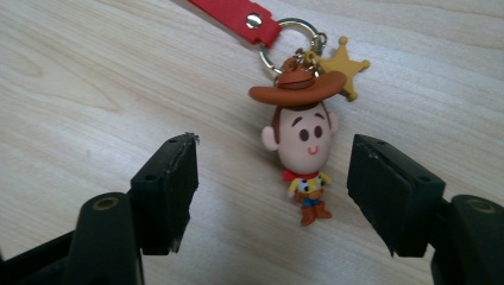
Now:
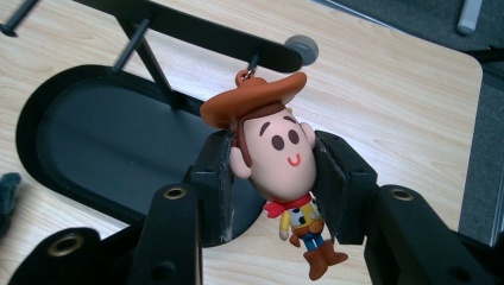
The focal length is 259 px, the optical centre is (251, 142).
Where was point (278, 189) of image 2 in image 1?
moved
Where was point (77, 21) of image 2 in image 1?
out of view
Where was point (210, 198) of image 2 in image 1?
on the gripper
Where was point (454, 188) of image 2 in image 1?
out of view
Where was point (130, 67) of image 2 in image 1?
out of view
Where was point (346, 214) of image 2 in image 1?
on the gripper
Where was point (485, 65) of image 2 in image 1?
out of view
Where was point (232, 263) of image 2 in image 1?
out of view
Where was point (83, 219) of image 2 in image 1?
out of view
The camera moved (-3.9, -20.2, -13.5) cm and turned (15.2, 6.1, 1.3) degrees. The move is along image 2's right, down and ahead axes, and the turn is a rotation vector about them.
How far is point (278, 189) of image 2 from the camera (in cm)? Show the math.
Same point in image 1: it moved, so can't triangulate
Depth by eye ≈ 8.9 cm
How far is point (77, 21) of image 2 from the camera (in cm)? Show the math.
Same point in image 1: out of view, so can't triangulate
Depth by eye ≈ 34.5 cm
